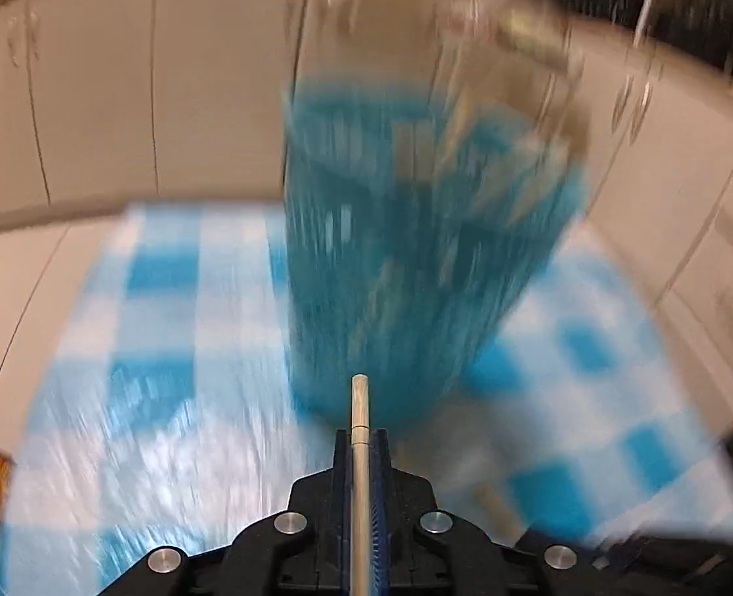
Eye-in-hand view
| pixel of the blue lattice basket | (x=423, y=255) |
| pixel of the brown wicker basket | no brown wicker basket visible |
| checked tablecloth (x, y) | (x=147, y=439) |
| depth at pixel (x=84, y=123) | 82cm |
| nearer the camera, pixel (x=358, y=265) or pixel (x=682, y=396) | pixel (x=358, y=265) |
